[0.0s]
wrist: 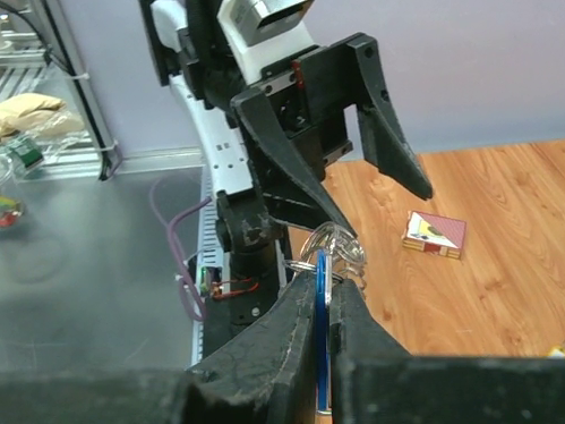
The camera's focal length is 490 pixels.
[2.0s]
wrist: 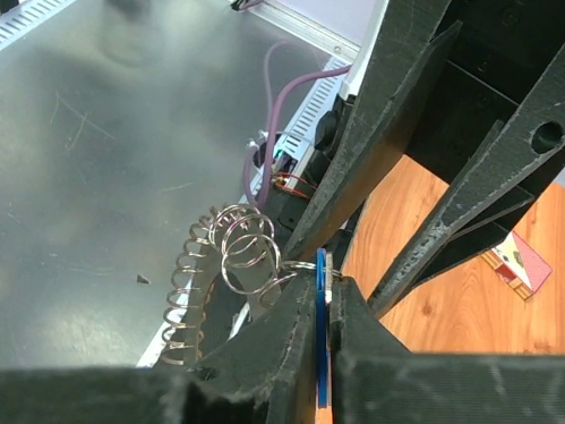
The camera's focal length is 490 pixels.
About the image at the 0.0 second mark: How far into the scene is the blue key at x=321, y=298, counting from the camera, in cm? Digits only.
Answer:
12.4
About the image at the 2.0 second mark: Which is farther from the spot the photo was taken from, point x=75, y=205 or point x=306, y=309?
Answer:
point x=75, y=205
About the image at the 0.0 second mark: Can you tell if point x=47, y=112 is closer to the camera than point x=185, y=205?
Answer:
No.
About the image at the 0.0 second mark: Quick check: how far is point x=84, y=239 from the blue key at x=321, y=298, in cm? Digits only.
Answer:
74.2
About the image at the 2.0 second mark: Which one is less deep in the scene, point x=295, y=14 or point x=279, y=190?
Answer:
point x=279, y=190
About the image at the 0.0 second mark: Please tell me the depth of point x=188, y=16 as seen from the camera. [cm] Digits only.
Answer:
38.8
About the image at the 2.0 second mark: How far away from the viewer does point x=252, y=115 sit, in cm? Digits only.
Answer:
67.3
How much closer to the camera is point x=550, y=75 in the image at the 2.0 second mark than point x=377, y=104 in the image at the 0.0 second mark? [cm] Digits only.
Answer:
22.2
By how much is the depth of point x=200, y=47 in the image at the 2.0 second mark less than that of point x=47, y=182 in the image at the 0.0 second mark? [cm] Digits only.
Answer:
17.9
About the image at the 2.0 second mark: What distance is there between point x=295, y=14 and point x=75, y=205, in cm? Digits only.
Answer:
49.1
